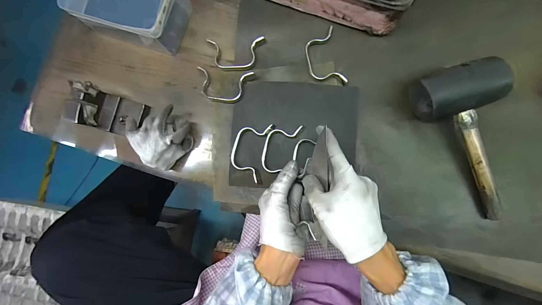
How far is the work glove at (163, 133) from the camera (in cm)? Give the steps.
Endpoints: (129, 143), (191, 124)
True size ≈ 10.5 cm
Size in the image = √((191 - 129)² + (143 - 124)²) = 65 px
Focal length ≈ 260 px
Depth = focal length × true size / size in the image = 260 × 10.5 / 65 = 42.0 cm
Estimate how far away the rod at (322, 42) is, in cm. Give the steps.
Endpoints: (329, 25), (346, 84)
True size ≈ 10.3 cm
Size in the image = √((346 - 329)² + (84 - 25)²) = 61 px
Depth = focal length × true size / size in the image = 260 × 10.3 / 61 = 43.9 cm
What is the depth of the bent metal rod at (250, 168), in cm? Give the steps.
Endpoints: (271, 124), (255, 183)
True size ≈ 10.1 cm
Size in the image = √((271 - 255)² + (183 - 124)²) = 61 px
Depth = focal length × true size / size in the image = 260 × 10.1 / 61 = 43.0 cm
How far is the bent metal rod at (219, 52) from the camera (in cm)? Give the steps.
Endpoints: (206, 42), (265, 38)
True size ≈ 10.3 cm
Size in the image = √((265 - 206)² + (42 - 38)²) = 59 px
Depth = focal length × true size / size in the image = 260 × 10.3 / 59 = 45.4 cm
